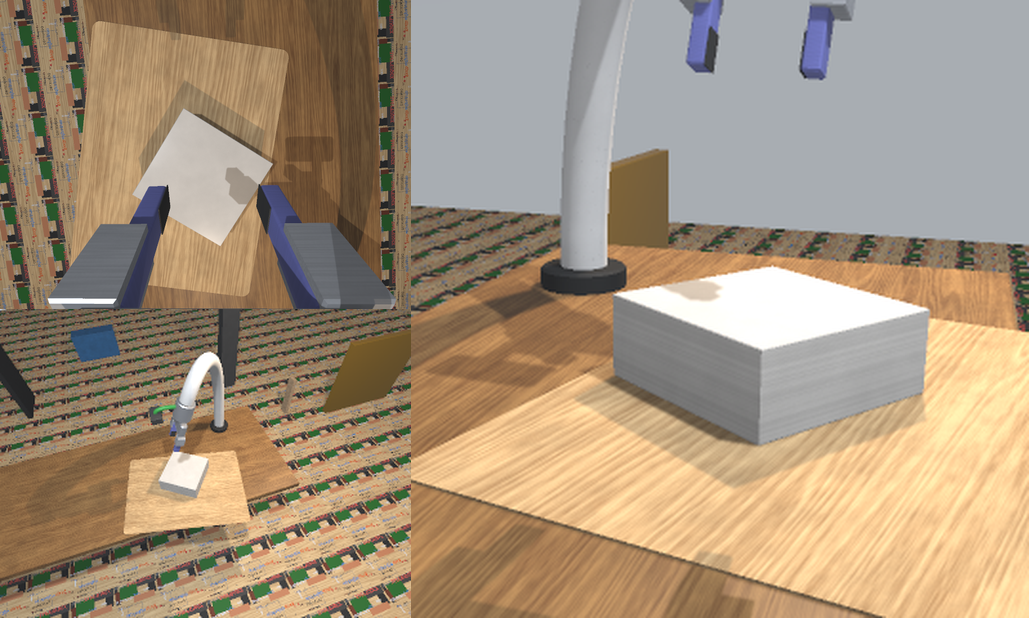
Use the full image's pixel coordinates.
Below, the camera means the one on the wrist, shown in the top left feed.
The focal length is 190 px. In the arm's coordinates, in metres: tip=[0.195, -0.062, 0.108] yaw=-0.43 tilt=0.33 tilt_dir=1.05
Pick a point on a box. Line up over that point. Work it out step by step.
Box: at (204, 176)
Spot straight below the gripper: (207, 165)
Gap right in the picture ≈ -0.005 m
Gap up in the picture ≈ -0.018 m
Picture right, in the arm's axes = (cos(yaw), sin(yaw)) = (cos(-0.43), sin(-0.43)) = (0.909, -0.417)
Picture up, in the arm's axes = (-sin(yaw), cos(yaw)) = (0.417, 0.909)
Move = gap right × picture right + gap up × picture up = -0.005 × (0.909, -0.417) + (-0.018) × (0.417, 0.909) = (-0.012, -0.014) m
Goal = tip + move = (0.195, -0.062) + (-0.012, -0.014) = (0.183, -0.076) m
Length of the move = √((-0.012)² + (-0.014)²) = 0.018 m
Already lined up (within 0.02 m)? 0.018 < 0.02, so yes
